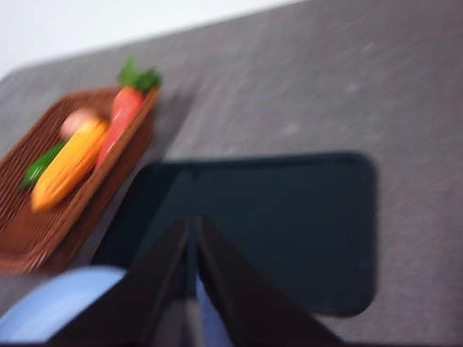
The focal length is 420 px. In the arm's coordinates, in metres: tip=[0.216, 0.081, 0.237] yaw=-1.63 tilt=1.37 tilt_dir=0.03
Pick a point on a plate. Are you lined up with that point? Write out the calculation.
Plate: pixel (39, 315)
Spot straight below the gripper: below the image
Gap right in the image ≈ -0.236 m
Gap up in the image ≈ 0.139 m
Image right, in the arm's axes = (cos(yaw), sin(yaw)) = (cos(-1.63), sin(-1.63)) = (-0.059, -0.998)
Image up, in the arm's axes = (-sin(yaw), cos(yaw)) = (0.998, -0.059)
Move = gap right · image right + gap up · image up = -0.236 · (-0.059, -0.998) + 0.139 · (0.998, -0.059) = (0.153, 0.227) m
New position = tip + move = (0.216, 0.081) + (0.153, 0.227) = (0.369, 0.308) m
Distance to move = √(0.153² + 0.227²) = 0.274 m
Lined up (within 0.02 m)? 0.274 ≥ 0.02, so no
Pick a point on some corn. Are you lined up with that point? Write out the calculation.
Corn: pixel (74, 161)
Spot straight below the gripper: below the image
Gap right in the image ≈ -0.222 m
Gap up in the image ≈ 0.317 m
Image right, in the arm's axes = (cos(yaw), sin(yaw)) = (cos(-1.63), sin(-1.63)) = (-0.059, -0.998)
Image up, in the arm's axes = (-sin(yaw), cos(yaw)) = (0.998, -0.059)
Move = gap right · image right + gap up · image up = -0.222 · (-0.059, -0.998) + 0.317 · (0.998, -0.059) = (0.329, 0.203) m
New position = tip + move = (0.216, 0.081) + (0.329, 0.203) = (0.545, 0.284) m
Distance to move = √(0.329² + 0.203²) = 0.387 m
Lined up (within 0.02 m)? 0.387 ≥ 0.02, so no
